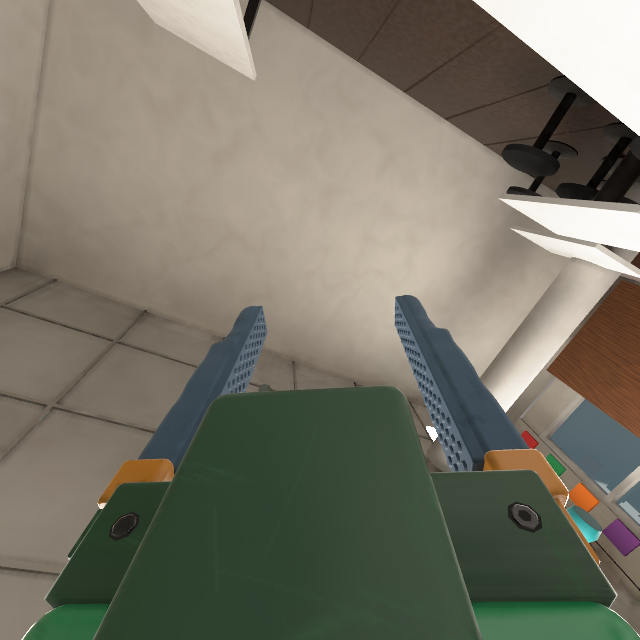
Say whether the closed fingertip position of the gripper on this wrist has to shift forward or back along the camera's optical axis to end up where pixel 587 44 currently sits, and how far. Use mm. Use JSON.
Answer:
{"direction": "forward", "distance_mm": 480}

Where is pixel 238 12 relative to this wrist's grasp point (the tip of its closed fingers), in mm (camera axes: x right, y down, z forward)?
(-357, -1325, 1204)

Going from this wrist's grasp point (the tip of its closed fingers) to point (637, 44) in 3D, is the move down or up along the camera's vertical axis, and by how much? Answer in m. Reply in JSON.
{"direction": "up", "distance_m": 0.514}

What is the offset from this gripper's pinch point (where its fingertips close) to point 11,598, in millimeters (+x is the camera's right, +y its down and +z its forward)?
(-1407, 1268, 1276)

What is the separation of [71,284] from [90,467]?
2565 millimetres

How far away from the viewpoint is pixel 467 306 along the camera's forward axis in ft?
14.575

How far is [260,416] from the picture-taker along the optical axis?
46 mm

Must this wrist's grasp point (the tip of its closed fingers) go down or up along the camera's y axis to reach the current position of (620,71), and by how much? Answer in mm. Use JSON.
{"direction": "up", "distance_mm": 523}

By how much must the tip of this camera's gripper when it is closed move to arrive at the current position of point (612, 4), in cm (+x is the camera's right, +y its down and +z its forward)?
(50.0, -54.2, 38.0)

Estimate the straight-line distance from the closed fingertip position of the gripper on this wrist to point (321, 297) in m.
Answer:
3.983

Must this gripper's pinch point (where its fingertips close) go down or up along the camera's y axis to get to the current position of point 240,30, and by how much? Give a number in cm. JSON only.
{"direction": "up", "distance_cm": 137.4}

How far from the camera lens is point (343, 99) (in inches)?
128.78

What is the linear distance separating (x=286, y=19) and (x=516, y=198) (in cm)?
269.7

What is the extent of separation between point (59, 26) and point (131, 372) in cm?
313.4

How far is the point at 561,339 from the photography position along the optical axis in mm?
3043

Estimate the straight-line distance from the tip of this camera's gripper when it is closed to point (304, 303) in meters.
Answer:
3.991

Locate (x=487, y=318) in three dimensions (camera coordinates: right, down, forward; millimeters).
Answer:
(2404, -22, 4561)

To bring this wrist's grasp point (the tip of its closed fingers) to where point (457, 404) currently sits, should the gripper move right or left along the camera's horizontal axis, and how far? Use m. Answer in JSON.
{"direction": "right", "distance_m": 0.034}

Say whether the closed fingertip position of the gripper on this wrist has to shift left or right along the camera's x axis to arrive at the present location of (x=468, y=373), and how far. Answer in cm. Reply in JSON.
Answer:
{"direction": "right", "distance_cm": 4.2}

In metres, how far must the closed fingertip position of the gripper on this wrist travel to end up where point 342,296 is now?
4.022
